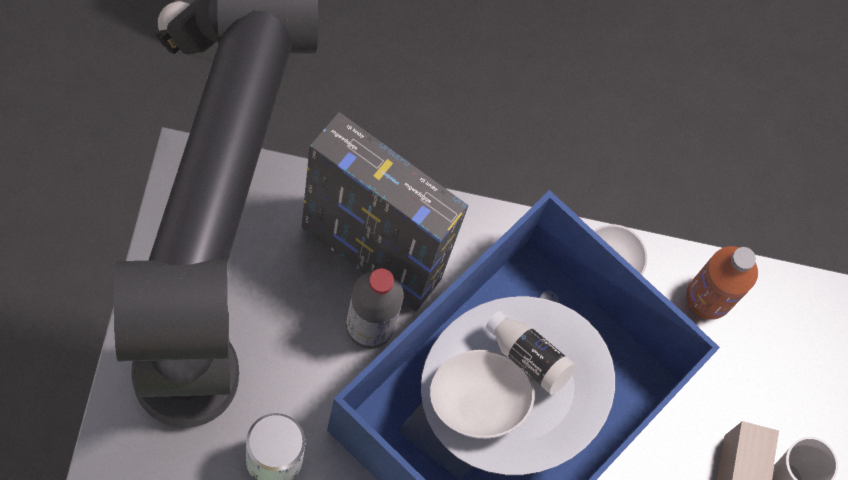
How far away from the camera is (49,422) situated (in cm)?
292.9

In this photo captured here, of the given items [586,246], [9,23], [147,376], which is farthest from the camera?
[9,23]

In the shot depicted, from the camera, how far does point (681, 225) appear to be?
10.522 feet

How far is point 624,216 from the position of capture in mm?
3200

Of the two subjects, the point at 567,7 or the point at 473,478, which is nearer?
the point at 473,478

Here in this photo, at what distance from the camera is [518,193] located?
3.192 metres

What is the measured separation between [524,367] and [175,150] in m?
0.596

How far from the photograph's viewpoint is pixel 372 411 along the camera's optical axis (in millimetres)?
2103

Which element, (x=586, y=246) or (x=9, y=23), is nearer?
(x=586, y=246)

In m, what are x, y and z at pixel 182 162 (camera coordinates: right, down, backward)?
(-0.266, -0.085, -1.731)

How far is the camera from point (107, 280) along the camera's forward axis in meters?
3.036

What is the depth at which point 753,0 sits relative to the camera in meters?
3.410

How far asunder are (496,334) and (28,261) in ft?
4.368

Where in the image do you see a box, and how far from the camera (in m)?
(379, 209), 1.939 m

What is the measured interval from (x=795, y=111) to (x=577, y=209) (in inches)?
21.08

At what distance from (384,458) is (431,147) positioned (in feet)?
4.379

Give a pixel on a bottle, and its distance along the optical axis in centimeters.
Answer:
(531, 352), 198.1 centimeters

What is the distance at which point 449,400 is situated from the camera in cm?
201.8

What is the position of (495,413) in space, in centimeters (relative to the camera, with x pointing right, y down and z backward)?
(9.2, 22.2, -201.1)
